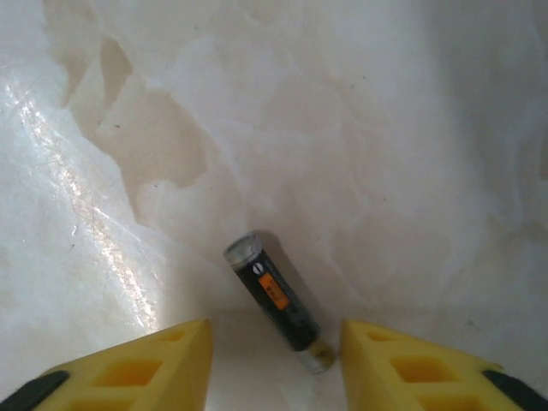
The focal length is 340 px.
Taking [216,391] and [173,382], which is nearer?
[173,382]

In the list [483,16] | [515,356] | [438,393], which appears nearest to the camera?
[438,393]

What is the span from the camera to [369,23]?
8.2 centimetres

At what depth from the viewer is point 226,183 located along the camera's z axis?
0.090 meters

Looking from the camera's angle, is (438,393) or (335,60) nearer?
(438,393)

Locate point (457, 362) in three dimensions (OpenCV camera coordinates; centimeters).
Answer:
(3.7, 3.1, 6.7)

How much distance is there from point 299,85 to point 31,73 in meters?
0.068

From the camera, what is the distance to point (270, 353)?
101mm

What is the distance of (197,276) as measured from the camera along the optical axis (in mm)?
96

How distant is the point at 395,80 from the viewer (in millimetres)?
85

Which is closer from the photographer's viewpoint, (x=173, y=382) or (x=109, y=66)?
(x=173, y=382)

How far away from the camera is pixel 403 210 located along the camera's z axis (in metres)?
0.092

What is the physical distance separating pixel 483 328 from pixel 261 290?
0.227 ft

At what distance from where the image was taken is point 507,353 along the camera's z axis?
102 mm

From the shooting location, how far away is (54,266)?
0.311 feet

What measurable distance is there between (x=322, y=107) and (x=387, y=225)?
0.037 m

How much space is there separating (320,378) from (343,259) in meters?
0.039

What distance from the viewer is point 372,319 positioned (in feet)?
0.326

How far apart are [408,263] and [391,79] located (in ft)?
0.165

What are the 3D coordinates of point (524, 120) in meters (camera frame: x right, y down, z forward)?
(0.066, -0.023, 0.088)

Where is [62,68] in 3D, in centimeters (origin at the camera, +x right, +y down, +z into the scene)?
(-5.3, -3.5, 8.4)

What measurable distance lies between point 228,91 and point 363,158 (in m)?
0.039

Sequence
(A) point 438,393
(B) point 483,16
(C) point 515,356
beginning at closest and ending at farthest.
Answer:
(A) point 438,393, (B) point 483,16, (C) point 515,356
